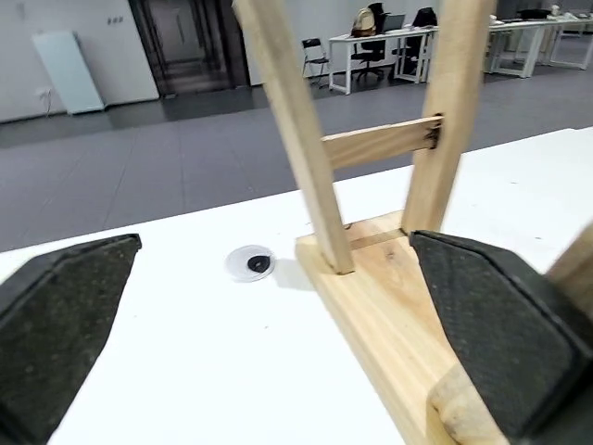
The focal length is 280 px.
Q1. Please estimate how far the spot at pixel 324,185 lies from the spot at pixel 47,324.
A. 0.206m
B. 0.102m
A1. A. 0.206m

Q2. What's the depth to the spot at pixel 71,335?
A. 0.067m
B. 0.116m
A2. A. 0.067m

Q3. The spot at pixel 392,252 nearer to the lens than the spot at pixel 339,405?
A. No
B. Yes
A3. A. No

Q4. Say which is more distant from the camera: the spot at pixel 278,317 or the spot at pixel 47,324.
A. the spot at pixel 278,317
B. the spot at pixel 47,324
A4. A. the spot at pixel 278,317

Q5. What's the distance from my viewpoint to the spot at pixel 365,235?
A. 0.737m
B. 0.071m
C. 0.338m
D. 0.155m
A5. C. 0.338m

